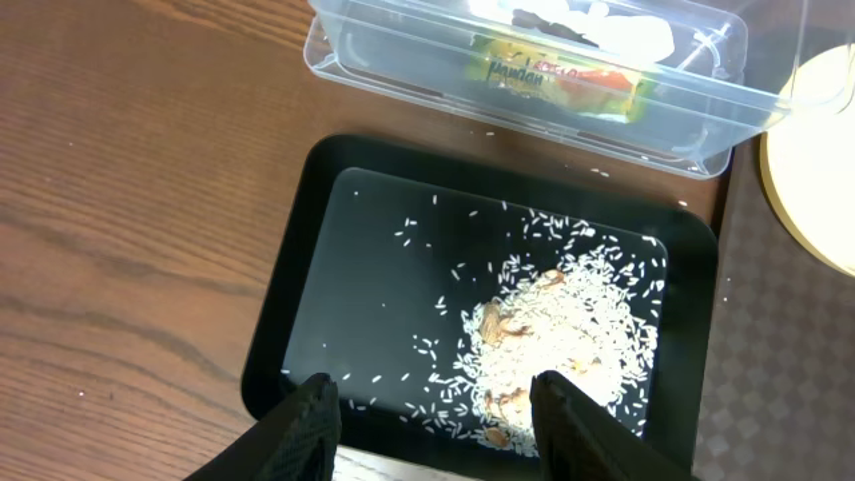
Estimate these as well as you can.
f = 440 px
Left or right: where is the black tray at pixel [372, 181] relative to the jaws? left
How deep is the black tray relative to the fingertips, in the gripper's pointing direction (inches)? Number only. 9.2
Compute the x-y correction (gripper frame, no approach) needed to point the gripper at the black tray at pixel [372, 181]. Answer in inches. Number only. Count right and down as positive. (-1.7, 1.1)
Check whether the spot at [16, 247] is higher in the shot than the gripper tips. yes
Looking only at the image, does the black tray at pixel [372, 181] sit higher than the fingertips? yes
